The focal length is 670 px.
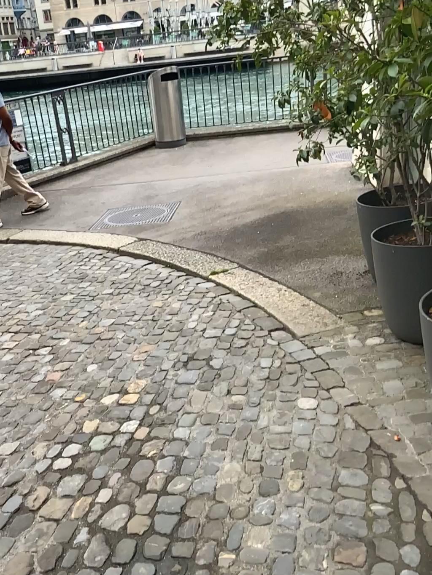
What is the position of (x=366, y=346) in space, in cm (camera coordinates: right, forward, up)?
(76, 345, -30)

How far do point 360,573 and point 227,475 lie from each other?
0.64m

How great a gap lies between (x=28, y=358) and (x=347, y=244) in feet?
8.11

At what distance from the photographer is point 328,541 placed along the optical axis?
215 cm

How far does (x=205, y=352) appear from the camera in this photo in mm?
3571

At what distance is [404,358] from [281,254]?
6.07 ft

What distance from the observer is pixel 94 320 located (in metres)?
4.17

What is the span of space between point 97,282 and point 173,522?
283cm

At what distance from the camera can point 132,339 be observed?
151 inches

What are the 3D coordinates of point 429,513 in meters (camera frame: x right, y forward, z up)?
(0.71, 2.25, -0.75)

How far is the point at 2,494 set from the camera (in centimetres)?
253

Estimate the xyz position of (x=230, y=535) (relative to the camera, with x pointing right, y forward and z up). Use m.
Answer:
(0.05, 2.21, -0.82)

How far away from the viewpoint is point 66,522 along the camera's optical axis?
2333 millimetres

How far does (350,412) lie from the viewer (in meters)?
2.87

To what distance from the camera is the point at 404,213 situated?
12.5 ft

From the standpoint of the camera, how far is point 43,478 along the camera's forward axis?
259 centimetres

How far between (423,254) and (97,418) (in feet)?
5.54
